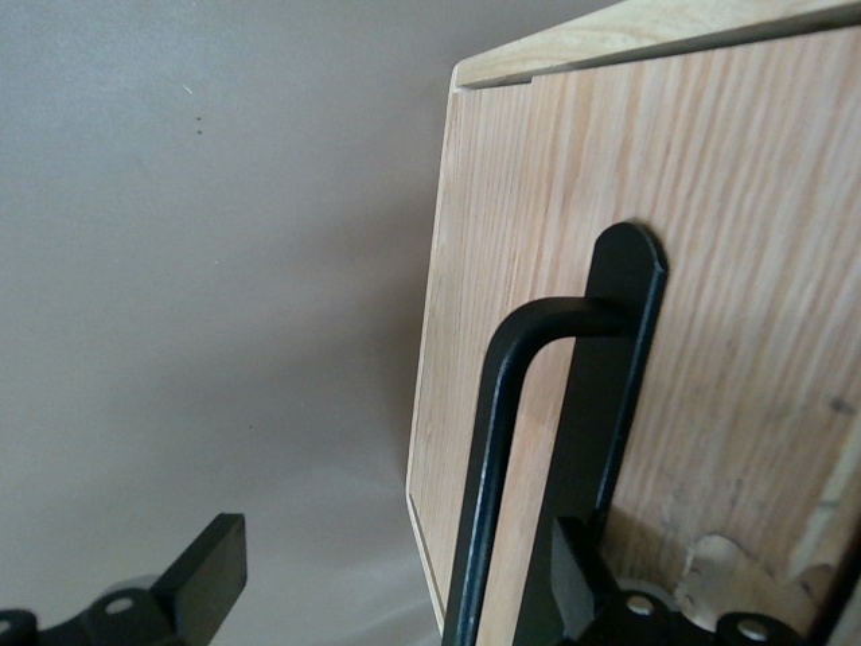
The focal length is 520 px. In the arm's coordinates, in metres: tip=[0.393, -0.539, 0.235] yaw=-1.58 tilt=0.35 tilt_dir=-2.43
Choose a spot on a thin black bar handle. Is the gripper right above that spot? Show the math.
Thin black bar handle: at (490, 444)
Spot straight below the gripper: (337, 276)
Offset right in the image ≈ 0.020 m
Offset up in the image ≈ 0.037 m, after correcting for the viewing angle (in raw pixels, the point is below the landing spot)
Image right, in the arm's axes = (cos(yaw), sin(yaw)) = (cos(-1.58), sin(-1.58)) = (-0.009, -1.000)
Image up, in the arm's axes = (-sin(yaw), cos(yaw)) = (1.000, -0.009)
Move = offset right × image right + offset up × image up = 0.020 × (-0.009, -1.000) + 0.037 × (1.000, -0.009) = (0.037, -0.020) m
New position = tip + move = (0.393, -0.539) + (0.037, -0.020) = (0.430, -0.559) m
Length of the move = √(0.037² + (-0.020)²) = 0.042 m
Lined up (within 0.02 m)? 0.042 ≥ 0.02, so no
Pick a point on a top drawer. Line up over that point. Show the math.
Top drawer: at (727, 269)
Spot straight below the gripper: (337, 276)
Offset right in the image ≈ 0.060 m
Offset up in the image ≈ 0.084 m
Image right, in the arm's axes = (cos(yaw), sin(yaw)) = (cos(-1.58), sin(-1.58)) = (-0.009, -1.000)
Image up, in the arm's axes = (-sin(yaw), cos(yaw)) = (1.000, -0.009)
Move = offset right × image right + offset up × image up = 0.060 × (-0.009, -1.000) + 0.084 × (1.000, -0.009) = (0.083, -0.061) m
New position = tip + move = (0.393, -0.539) + (0.083, -0.061) = (0.476, -0.600) m
Length of the move = √(0.083² + (-0.061)²) = 0.103 m
Lined up already (within 0.02 m)? 0.103 ≥ 0.02, so no
